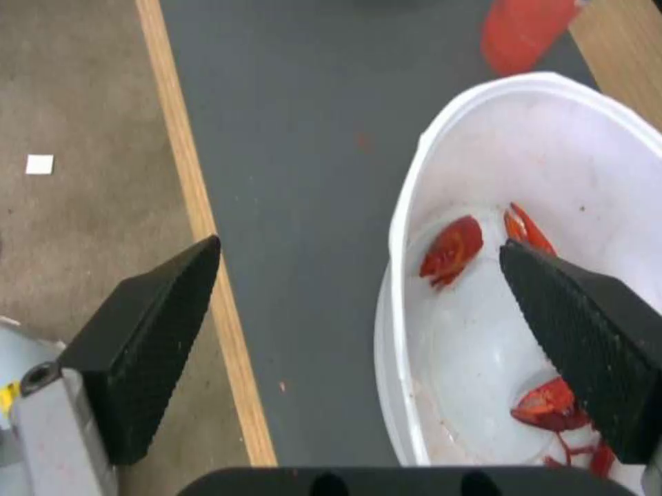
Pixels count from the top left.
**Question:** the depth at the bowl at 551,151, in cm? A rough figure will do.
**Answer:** Close to 23 cm.

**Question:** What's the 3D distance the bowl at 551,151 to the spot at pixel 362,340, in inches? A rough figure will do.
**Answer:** Somewhere around 7 in.

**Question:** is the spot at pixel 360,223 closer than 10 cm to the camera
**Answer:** No

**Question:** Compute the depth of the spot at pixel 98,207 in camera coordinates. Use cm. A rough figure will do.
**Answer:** 97 cm, roughly.

